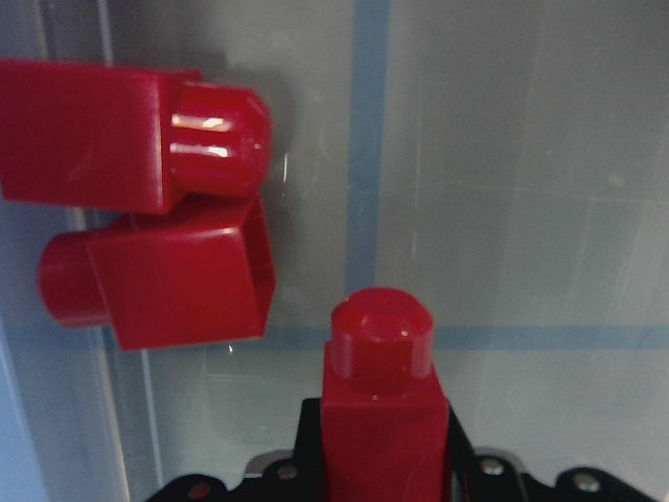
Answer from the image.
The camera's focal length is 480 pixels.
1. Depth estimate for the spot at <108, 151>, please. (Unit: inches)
About 4.1 inches
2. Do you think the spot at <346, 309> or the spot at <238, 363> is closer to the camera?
The spot at <346, 309>
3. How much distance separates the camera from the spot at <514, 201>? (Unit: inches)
About 5.9 inches
